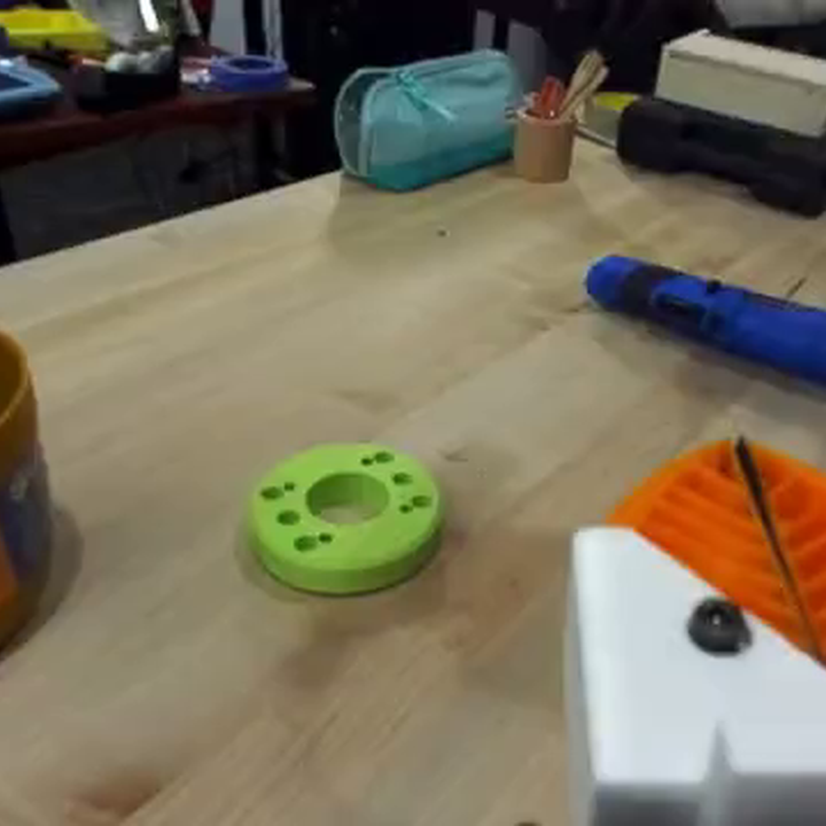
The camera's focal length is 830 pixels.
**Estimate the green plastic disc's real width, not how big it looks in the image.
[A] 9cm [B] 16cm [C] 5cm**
A

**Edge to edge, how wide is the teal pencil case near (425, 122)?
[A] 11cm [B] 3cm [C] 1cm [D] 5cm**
A

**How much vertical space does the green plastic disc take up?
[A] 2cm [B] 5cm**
A

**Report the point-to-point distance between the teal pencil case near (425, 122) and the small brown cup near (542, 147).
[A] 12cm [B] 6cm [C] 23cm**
A

